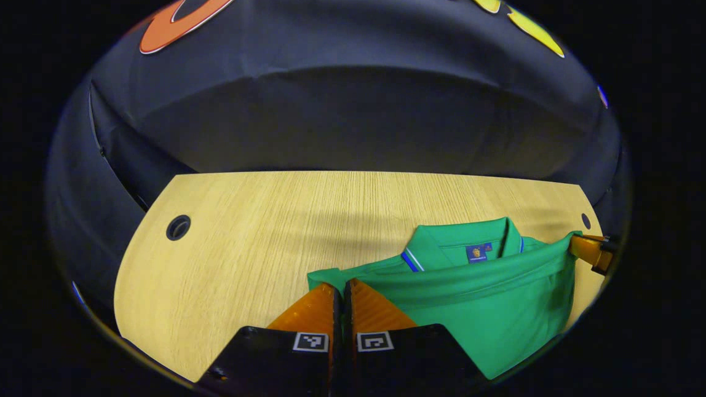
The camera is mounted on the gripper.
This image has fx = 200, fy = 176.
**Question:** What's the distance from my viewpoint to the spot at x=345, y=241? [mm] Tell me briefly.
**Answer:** That's 236 mm.

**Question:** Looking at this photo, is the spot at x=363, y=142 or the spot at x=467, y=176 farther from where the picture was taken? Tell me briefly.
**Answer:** That would be the spot at x=467, y=176.

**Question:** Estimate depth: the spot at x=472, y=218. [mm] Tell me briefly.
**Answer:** Roughly 257 mm.

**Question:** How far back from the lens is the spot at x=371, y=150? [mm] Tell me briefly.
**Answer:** It's 292 mm away.

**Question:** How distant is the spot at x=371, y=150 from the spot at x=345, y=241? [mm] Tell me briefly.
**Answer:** Around 159 mm, point to point.

